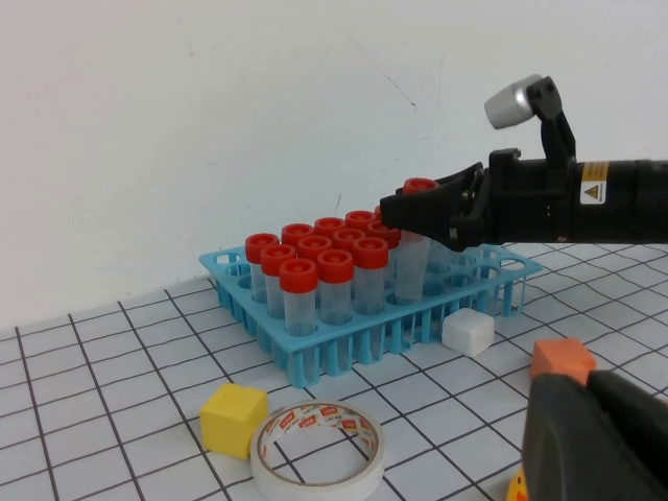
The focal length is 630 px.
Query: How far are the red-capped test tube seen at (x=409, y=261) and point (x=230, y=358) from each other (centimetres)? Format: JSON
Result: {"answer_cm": 18.5}
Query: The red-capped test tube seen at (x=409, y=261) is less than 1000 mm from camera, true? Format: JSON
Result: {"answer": true}
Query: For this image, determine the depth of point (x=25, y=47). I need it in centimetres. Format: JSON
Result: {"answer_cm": 56.2}
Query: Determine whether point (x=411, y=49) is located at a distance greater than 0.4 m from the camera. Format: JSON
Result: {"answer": true}
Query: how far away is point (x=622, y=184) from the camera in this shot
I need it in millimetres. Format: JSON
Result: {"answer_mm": 422}
